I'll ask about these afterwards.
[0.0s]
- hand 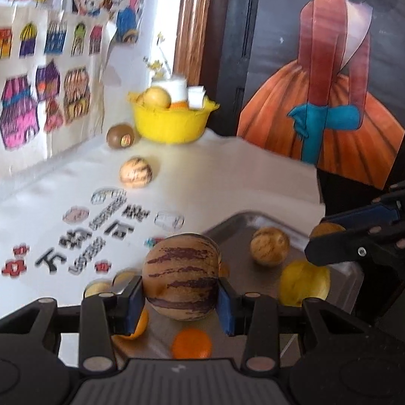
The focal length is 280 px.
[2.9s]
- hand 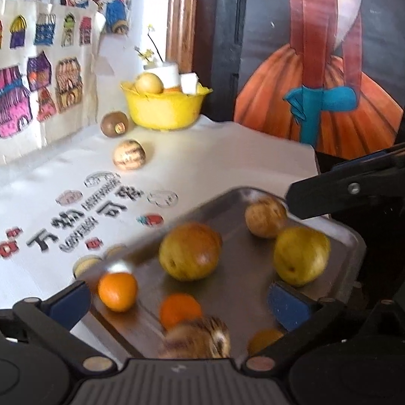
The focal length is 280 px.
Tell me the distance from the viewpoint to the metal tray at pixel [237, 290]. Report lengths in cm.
25.7 cm
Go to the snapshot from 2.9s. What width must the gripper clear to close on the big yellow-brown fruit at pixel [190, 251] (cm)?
5.4 cm
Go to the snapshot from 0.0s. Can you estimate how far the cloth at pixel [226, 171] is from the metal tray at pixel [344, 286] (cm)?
33.0 cm
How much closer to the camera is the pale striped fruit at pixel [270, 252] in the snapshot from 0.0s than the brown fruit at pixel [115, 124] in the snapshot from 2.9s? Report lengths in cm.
25.3 cm
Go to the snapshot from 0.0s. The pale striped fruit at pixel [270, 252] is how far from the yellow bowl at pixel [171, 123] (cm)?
38.0 cm
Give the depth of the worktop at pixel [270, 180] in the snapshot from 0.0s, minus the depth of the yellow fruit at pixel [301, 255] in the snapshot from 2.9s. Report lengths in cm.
31.2 cm
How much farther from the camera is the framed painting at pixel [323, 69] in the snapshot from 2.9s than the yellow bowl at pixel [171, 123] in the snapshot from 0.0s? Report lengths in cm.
14.3 cm
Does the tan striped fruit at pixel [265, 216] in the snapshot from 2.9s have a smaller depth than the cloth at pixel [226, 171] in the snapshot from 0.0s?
Yes
